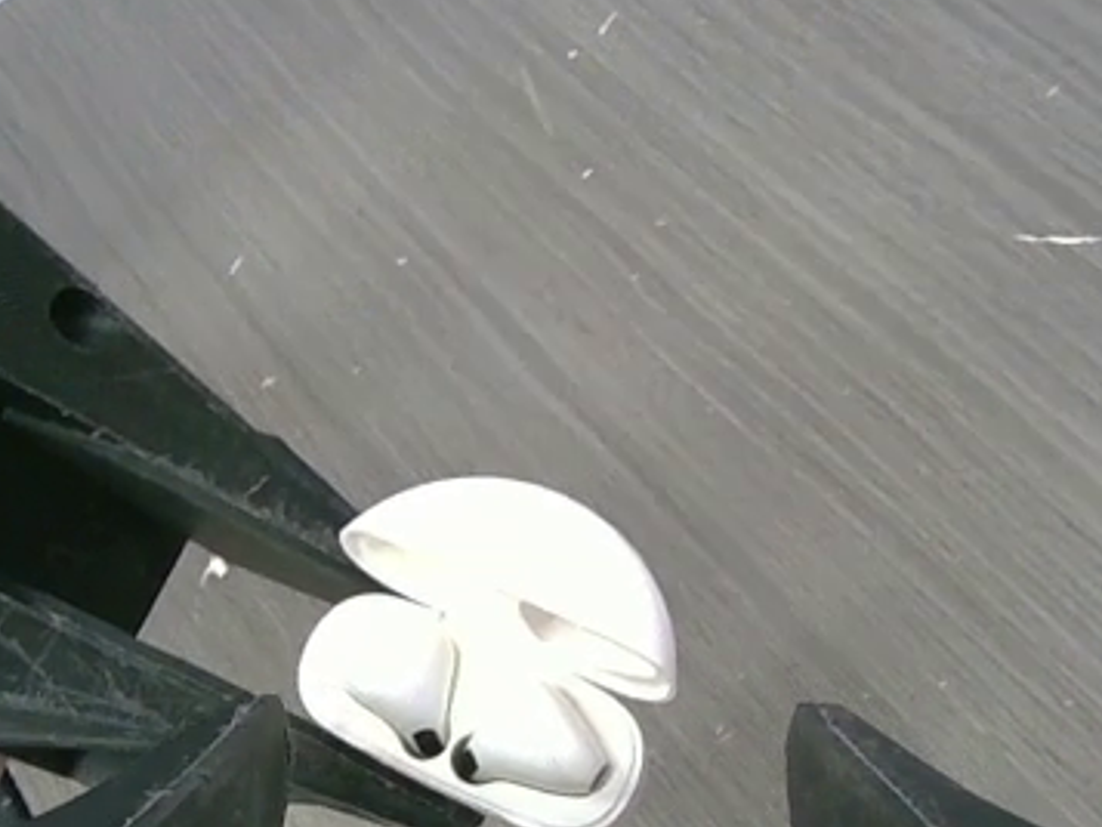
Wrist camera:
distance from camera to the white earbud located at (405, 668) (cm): 15.8
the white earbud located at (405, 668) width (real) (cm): 1.5
